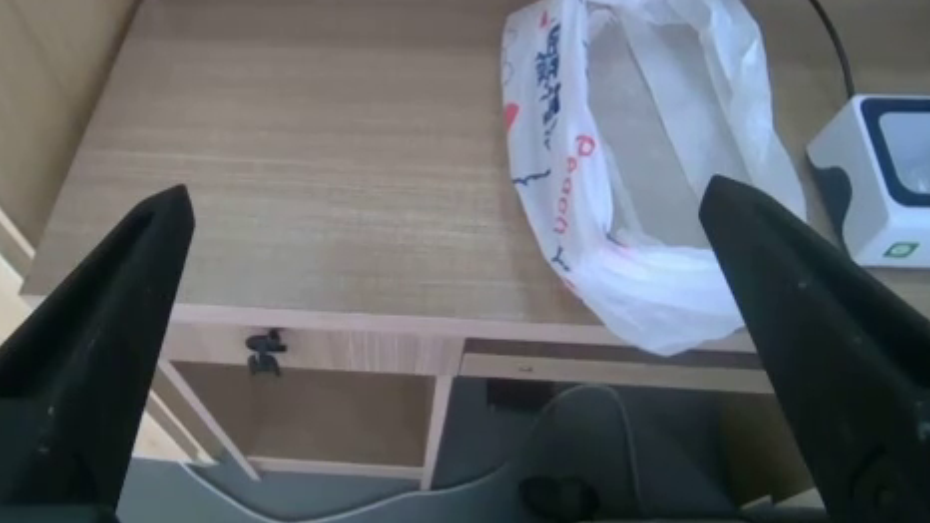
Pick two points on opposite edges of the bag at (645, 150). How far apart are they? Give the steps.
Actual size: about 19.8 cm
Edge pixels: (517, 185), (771, 117)
Size in pixels = sqrt((771 - 517)^2 + (185 - 117)^2) = 263 px
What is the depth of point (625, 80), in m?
0.573
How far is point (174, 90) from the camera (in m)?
0.574
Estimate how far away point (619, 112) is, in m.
0.556
